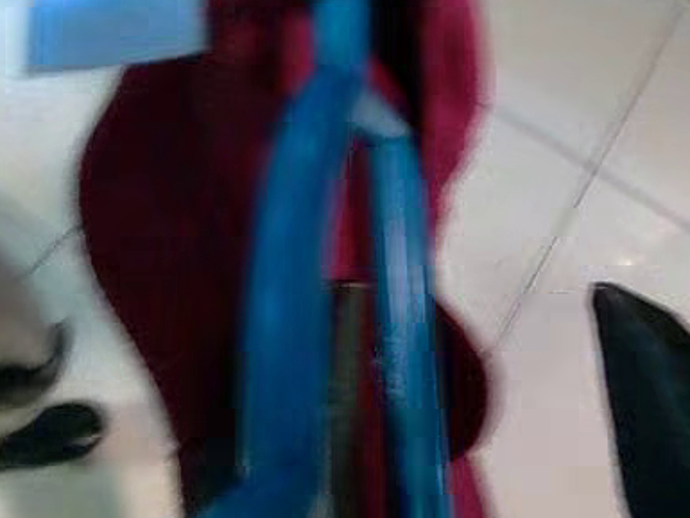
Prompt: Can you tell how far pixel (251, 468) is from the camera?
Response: 2.9 in

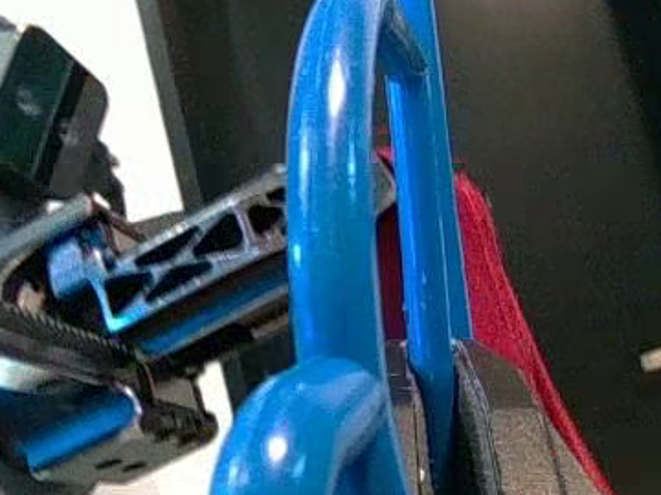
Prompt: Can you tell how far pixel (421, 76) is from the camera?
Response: 4.0 in

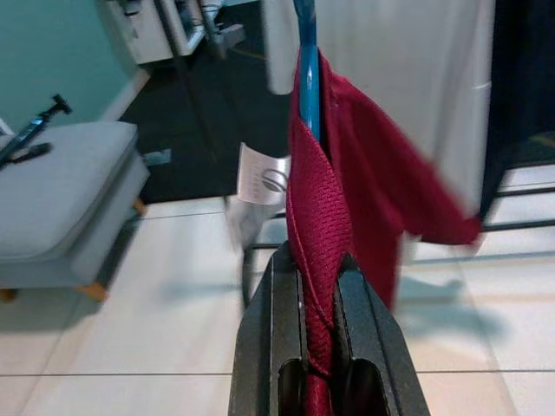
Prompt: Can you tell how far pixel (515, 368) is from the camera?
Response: 28.8 in

